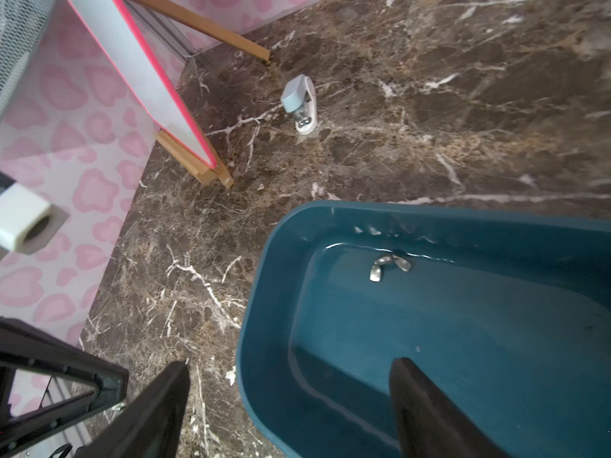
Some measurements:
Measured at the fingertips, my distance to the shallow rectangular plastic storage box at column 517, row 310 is seventeen centimetres.
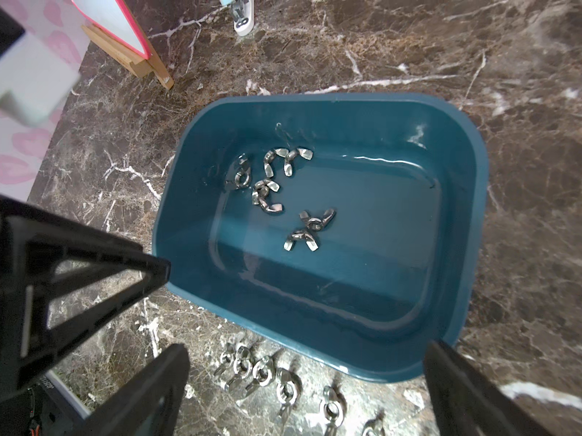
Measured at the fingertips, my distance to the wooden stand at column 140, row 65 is thirty-nine centimetres.
